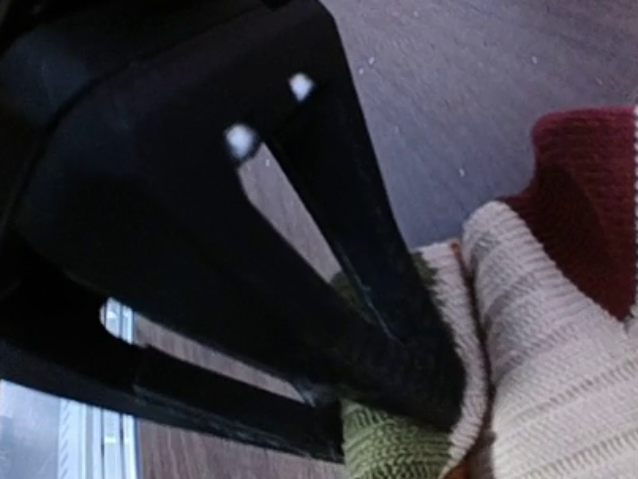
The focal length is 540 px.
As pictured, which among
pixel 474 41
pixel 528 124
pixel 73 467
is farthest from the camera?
pixel 73 467

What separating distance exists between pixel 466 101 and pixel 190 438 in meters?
0.157

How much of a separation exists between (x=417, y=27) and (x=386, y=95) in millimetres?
28

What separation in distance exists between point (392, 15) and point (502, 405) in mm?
156

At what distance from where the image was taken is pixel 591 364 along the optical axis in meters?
0.080

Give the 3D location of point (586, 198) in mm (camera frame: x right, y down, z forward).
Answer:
(48, -7, 87)

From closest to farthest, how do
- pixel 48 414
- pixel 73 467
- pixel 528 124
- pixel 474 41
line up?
pixel 528 124
pixel 474 41
pixel 73 467
pixel 48 414

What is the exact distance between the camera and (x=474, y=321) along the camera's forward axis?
0.336 feet

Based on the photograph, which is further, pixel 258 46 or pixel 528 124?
pixel 528 124

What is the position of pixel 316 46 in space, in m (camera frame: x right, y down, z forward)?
(-0.001, -0.032, 0.086)

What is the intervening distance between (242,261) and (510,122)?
0.304ft

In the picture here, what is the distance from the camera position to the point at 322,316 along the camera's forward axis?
0.069 meters

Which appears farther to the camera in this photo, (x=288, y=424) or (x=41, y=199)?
(x=288, y=424)

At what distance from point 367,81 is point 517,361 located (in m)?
0.127

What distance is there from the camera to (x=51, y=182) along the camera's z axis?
0.049 metres

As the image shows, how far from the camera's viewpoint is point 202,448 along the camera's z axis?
0.611 ft

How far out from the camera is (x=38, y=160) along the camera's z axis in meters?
0.048

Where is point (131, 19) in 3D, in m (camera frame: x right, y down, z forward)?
(-0.022, -0.024, 0.055)

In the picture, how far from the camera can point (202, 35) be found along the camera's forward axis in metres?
0.062

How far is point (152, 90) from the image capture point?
50 millimetres

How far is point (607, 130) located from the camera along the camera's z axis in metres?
0.085

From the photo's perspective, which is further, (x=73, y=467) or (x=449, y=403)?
(x=73, y=467)

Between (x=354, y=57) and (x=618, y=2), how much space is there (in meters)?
0.112
